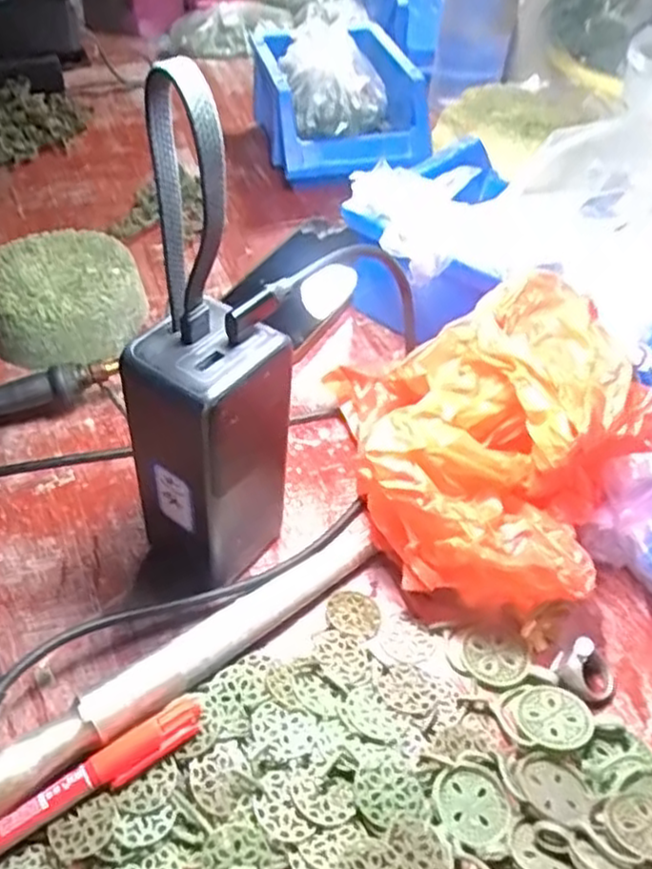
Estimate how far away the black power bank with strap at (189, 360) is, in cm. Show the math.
Edge pixels: (202, 73), (202, 578)
Physical size: about 20.3 cm
Size in pixels = 578 - 73 = 505 px
Focal length: about 730 px
Depth = focal length * physical size / size in pixels = 730 * 20.3 / 505 = 29.3 cm
